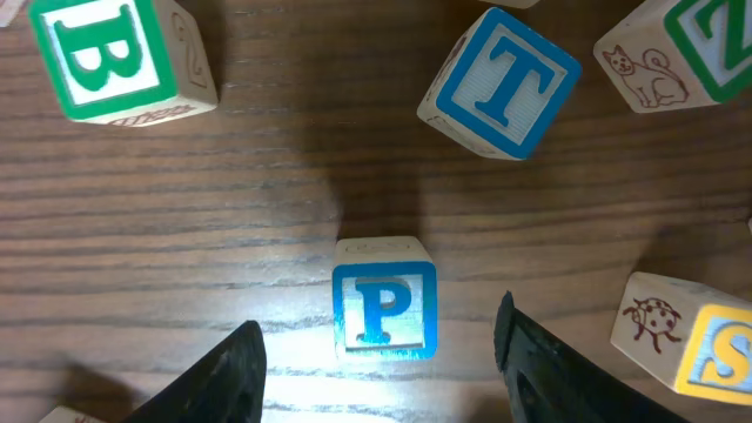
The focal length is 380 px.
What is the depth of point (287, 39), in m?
0.124
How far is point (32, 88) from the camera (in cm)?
12.3
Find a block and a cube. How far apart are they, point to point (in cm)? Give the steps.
Block: at (683, 327), depth ≈ 11.6 cm
Cube: at (384, 269), depth ≈ 10.6 cm
Gap in the image plane ≈ 9.4 cm
Depth gap = 11.6 − 10.6 = 1.0 cm
Straight-line distance = √(gap in the image plane² + depth gap²) = √(9.4² + 1.0²) = 9.5 cm
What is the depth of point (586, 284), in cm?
14.2
